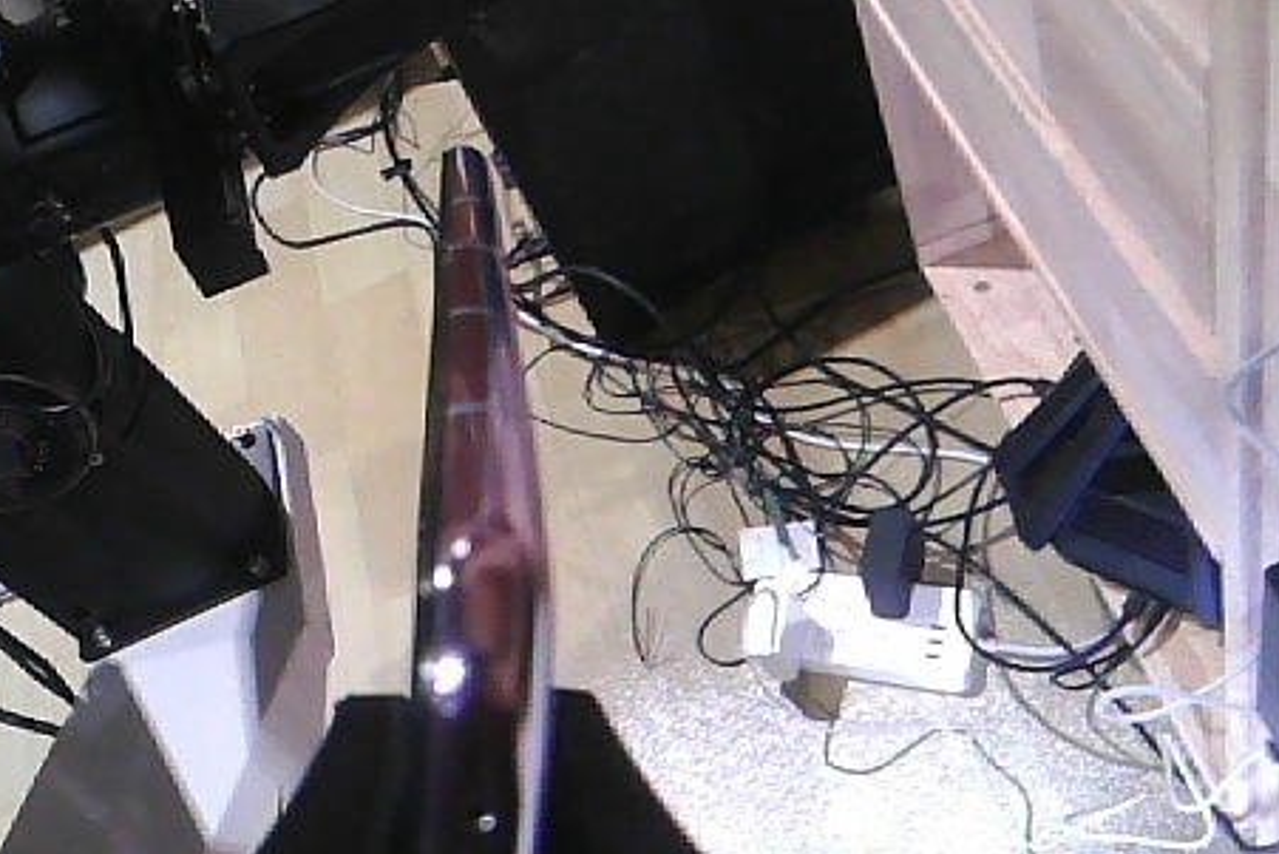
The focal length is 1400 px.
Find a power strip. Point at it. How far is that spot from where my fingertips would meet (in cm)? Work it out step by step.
Where the fingertips would meet: at (475, 801), depth ~ 12.0 cm
Power strip: at (801, 628), depth ~ 127.8 cm
Ahead = object depth - fingertip depth = 127.8 - 12.0 = 115.8 cm
Right of the fingertips ~ 29.6 cm
Down from the fingertips ~ 13.1 cm
Total distance = sqrt(ahead**2 + right**2 + down**2) = sqrt(115.8**2 + 29.6**2 + 13.1**2) = 120.2 cm
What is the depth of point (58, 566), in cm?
48.9
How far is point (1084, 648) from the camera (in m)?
1.19
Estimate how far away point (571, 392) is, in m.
1.59
